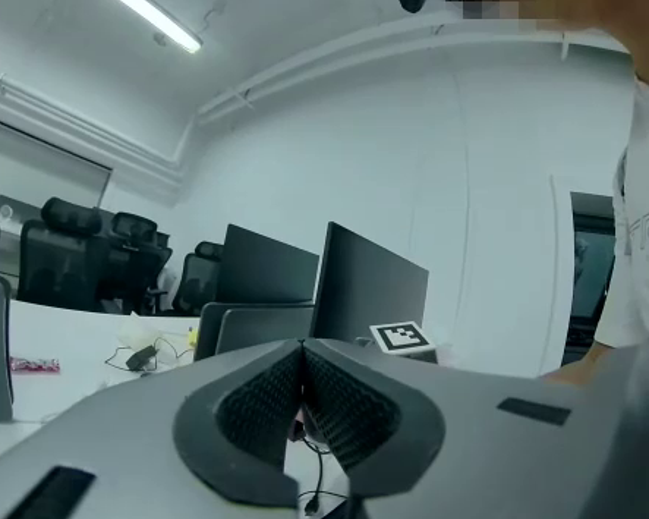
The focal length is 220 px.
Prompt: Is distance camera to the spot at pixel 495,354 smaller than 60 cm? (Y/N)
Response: N

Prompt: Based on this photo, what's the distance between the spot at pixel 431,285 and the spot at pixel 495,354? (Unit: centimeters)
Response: My estimate is 53 cm.

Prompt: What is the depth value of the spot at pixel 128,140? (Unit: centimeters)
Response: The camera is 174 cm from the spot at pixel 128,140.

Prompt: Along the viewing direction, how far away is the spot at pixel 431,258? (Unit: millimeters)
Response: The spot at pixel 431,258 sits about 1276 mm away.

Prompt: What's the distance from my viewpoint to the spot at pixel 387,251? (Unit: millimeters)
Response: Its depth is about 501 mm.

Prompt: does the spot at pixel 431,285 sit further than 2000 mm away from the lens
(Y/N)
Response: N

